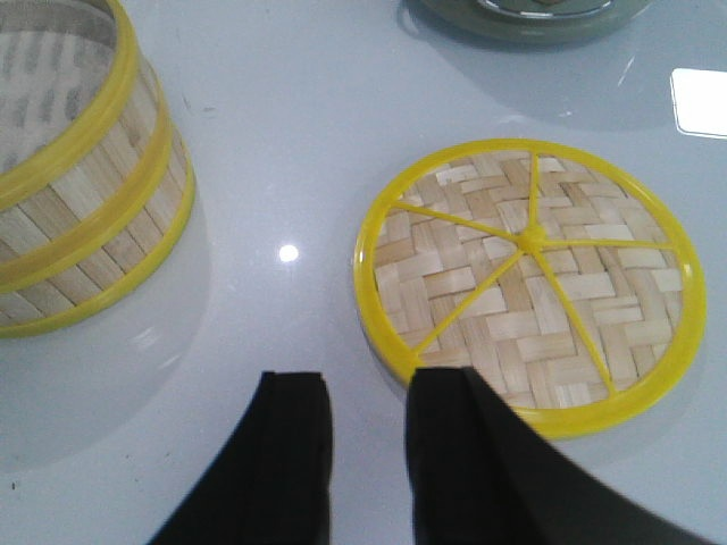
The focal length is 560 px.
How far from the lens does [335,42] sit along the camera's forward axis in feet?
1.670

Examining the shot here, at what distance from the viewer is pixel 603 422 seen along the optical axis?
31.3 cm

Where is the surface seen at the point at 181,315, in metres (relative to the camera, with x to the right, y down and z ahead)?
(-0.118, 0.037, 0.373)

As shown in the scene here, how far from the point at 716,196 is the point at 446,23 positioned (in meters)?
0.270

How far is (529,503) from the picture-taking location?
0.070 meters

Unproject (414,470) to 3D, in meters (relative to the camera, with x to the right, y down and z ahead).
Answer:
(0.010, 0.038, 0.101)

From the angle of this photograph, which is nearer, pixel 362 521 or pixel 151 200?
pixel 362 521

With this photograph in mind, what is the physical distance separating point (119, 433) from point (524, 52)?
0.435m

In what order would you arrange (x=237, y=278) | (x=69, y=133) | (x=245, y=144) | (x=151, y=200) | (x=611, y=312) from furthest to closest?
(x=245, y=144), (x=237, y=278), (x=151, y=200), (x=611, y=312), (x=69, y=133)

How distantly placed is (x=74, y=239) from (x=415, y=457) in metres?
0.287

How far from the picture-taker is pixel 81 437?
33.3 cm

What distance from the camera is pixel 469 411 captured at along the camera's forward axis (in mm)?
97

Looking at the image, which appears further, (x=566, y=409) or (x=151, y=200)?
(x=151, y=200)

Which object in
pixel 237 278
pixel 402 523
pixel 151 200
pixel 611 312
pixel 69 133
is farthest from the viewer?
pixel 237 278

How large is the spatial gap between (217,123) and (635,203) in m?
0.322

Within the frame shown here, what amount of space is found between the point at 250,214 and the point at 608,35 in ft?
1.167

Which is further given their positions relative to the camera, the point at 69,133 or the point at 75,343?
the point at 75,343

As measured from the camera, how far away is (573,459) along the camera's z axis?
320 millimetres

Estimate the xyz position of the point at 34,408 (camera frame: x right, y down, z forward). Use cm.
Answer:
(-19.8, 9.1, 34.4)

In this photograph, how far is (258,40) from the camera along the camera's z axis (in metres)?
0.513

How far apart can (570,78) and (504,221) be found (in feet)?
0.637

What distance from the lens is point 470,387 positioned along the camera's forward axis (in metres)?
0.102

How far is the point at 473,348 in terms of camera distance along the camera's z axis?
327 mm
